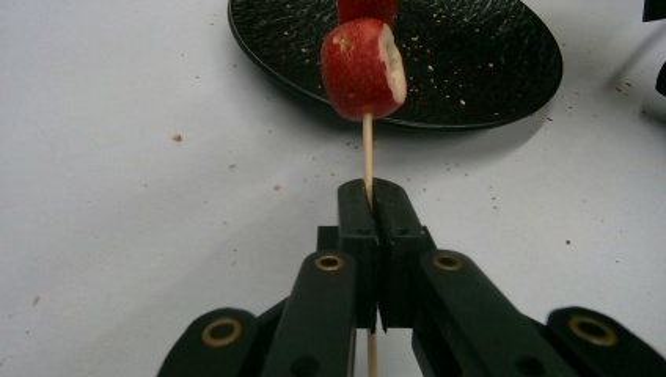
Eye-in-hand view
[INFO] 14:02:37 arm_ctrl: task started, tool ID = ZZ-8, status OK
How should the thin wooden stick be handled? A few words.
Gently, to avoid snapping it
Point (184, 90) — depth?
Around 7.3 inches.
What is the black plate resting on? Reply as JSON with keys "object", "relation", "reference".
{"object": "black plate", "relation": "on", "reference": "white surface"}
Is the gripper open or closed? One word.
Closed
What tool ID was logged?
ZZ-8
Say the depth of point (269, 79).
Depth: 7.8 inches.
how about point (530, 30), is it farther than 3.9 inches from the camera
Yes.
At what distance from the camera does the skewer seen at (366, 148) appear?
Roughly 4.0 inches from the viewpoint.
